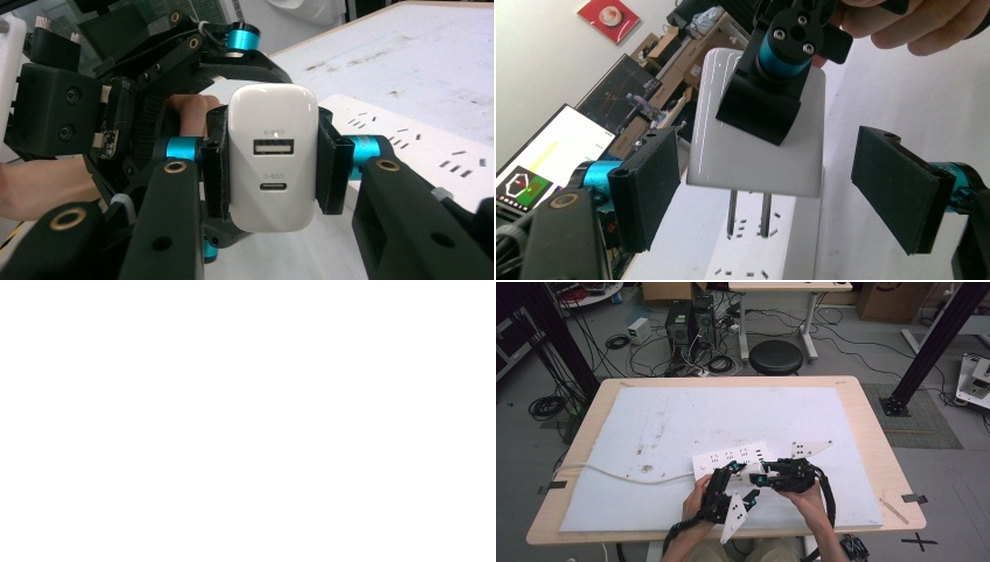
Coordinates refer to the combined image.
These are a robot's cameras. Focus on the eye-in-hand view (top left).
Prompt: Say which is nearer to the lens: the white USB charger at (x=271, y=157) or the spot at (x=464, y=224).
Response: The spot at (x=464, y=224)

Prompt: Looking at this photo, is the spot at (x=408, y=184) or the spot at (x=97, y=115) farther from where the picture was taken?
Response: The spot at (x=97, y=115)

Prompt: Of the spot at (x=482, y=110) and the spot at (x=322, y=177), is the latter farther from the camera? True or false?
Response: False

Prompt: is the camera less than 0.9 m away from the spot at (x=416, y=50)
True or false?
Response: True

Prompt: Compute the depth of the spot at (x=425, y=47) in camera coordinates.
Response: Approximately 0.362 m

